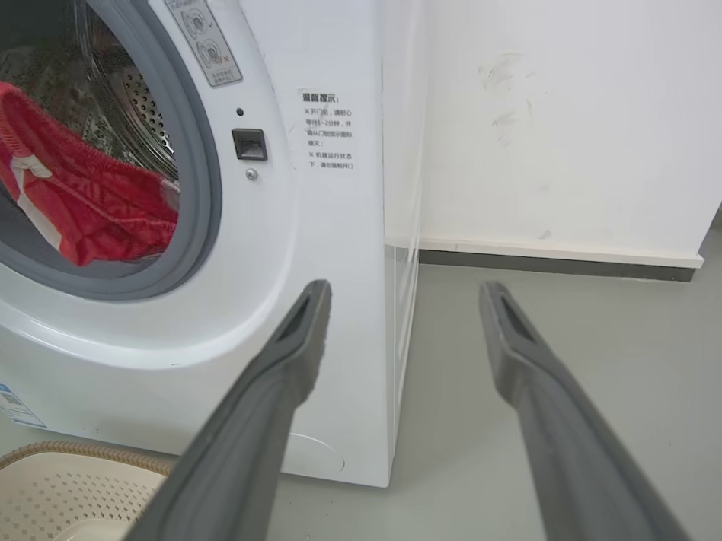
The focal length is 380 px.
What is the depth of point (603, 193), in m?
0.827
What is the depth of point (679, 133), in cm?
74.0
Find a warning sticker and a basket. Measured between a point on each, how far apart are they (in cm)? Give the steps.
Warning sticker: at (327, 112), depth ~ 23.2 cm
Basket: at (63, 491), depth ~ 45.0 cm
Gap across the image ~ 53.5 cm
Depth gap = 45.0 - 23.2 = 21.8 cm
Straight-line distance = sqrt(gap across the image**2 + depth gap**2) = sqrt(53.5**2 + 21.8**2) = 57.8 cm
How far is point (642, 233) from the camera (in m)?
0.864
